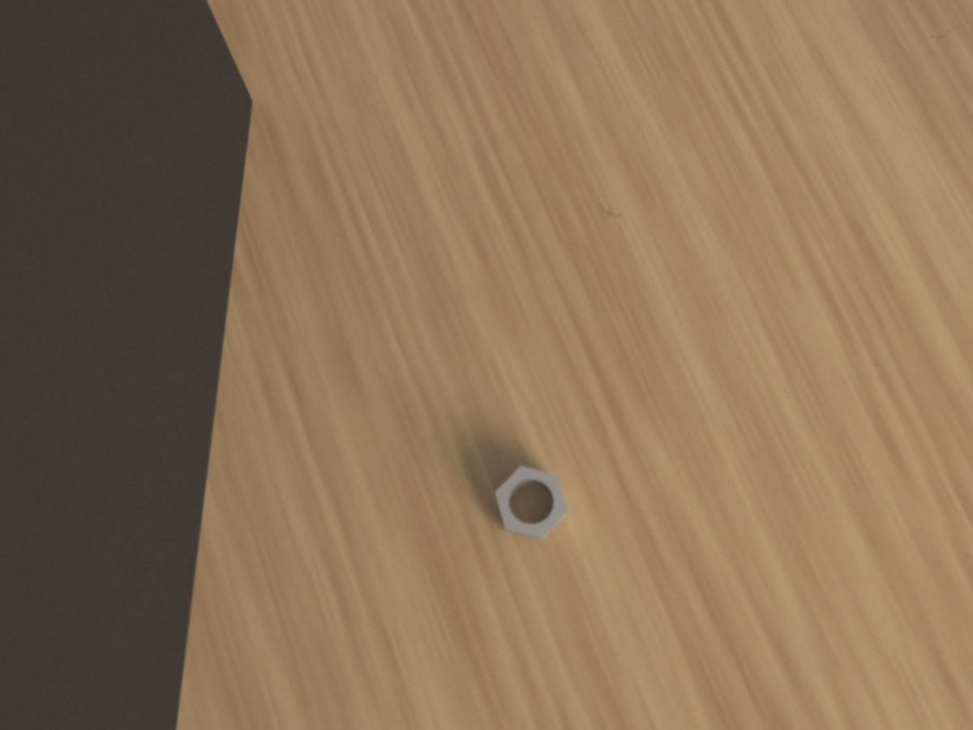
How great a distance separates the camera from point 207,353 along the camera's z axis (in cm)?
20.2

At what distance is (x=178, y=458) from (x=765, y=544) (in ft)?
0.382

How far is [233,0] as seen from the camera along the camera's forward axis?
9.34 inches

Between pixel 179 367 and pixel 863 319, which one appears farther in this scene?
pixel 863 319

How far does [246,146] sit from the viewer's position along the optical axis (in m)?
0.225

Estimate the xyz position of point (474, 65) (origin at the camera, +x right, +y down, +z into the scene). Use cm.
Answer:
(-0.3, -7.0, 23.1)

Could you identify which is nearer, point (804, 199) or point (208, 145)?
point (208, 145)

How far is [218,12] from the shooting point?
0.236m

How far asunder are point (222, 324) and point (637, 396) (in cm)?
9.0

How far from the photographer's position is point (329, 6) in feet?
0.775

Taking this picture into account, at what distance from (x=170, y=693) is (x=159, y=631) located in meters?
0.015

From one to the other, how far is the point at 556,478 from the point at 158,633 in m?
0.080

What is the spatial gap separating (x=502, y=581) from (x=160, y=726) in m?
0.069

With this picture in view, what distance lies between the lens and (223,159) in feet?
0.684

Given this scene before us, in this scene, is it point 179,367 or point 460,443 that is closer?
point 179,367

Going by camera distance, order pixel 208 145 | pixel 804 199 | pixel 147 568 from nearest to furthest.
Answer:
pixel 147 568
pixel 208 145
pixel 804 199

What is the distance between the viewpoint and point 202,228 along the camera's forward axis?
0.196 meters

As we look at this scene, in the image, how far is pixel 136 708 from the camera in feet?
0.557

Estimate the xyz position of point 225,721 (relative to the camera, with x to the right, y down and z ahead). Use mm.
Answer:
(-51, 69, 191)

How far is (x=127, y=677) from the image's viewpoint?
6.51 inches

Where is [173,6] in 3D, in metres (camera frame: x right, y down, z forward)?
(-0.056, -0.064, 0.176)

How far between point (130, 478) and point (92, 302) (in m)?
0.033

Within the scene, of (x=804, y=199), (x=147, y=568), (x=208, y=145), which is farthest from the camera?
(x=804, y=199)
